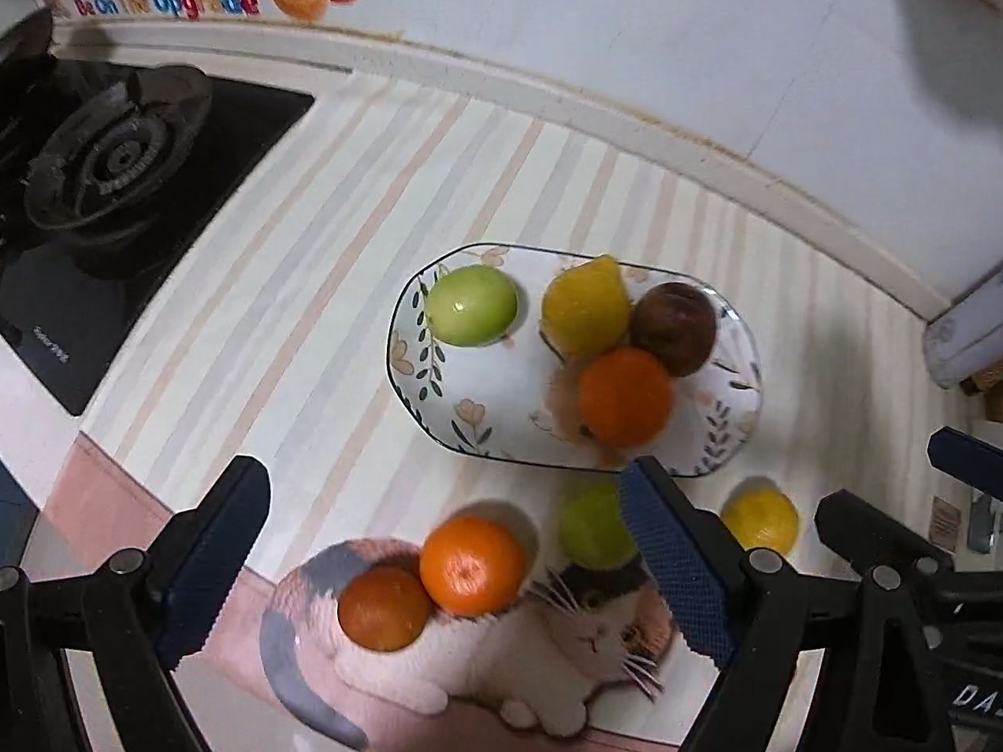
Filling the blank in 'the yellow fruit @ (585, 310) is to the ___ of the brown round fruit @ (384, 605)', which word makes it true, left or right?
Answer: right
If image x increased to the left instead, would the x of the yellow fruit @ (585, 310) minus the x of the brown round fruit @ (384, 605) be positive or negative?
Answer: negative
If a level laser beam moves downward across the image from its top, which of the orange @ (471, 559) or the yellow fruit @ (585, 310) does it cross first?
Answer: the yellow fruit
